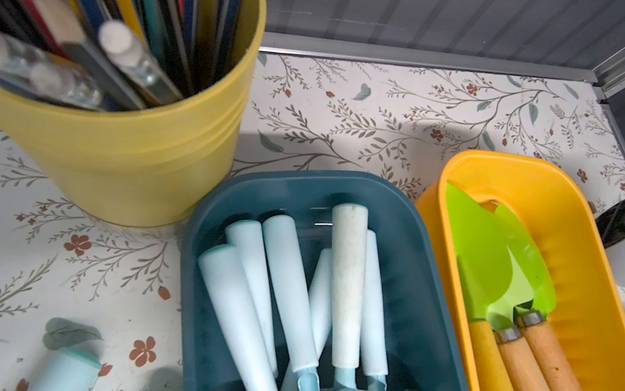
For this image, determine the depth of the point at (481, 374). Answer in cm. Leave out the unit.
22.8
So how far away from us is the point at (466, 274) in this picture in cm? Leave out the unit.
26.0
How much distance separates the camera from the point at (438, 116) in cm? Leave out the unit.
37.5
What's the camera depth reading for the point at (536, 325) in cm? Leave out the unit.
25.1
How do the point at (359, 190) and the point at (504, 225) compare, which is closer to the camera?
point at (359, 190)
i need the depth for the point at (169, 270)
Answer in cm. Leave out the unit.
23.4
